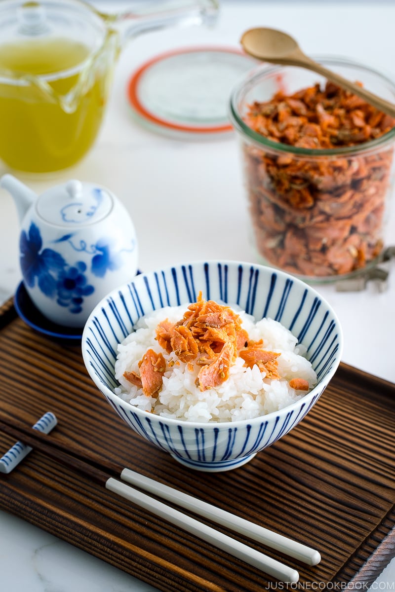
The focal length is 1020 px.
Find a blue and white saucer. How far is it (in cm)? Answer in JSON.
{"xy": [41, 319], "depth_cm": 57.7}
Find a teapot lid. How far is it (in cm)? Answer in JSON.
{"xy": [74, 204], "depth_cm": 54.9}
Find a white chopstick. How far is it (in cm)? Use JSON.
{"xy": [225, 518], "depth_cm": 45.4}
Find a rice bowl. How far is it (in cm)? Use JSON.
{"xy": [232, 292], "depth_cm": 52.4}
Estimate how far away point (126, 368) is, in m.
0.477
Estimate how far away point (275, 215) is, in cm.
59.4
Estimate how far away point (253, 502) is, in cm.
47.0
